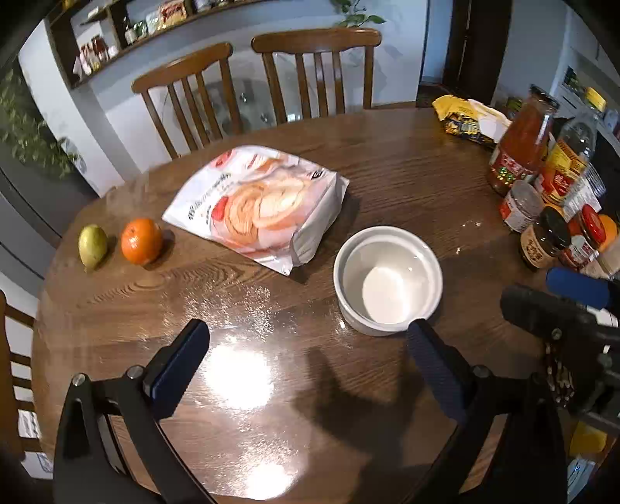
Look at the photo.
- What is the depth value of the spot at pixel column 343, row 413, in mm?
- 173 mm
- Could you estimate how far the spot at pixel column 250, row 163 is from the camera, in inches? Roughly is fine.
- 11 in
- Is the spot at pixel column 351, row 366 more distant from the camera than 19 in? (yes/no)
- no
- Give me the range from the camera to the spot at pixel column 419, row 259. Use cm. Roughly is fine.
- 18 cm
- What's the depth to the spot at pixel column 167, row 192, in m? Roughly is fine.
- 0.33 m
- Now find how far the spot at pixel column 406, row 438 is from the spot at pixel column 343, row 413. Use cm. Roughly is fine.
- 7 cm
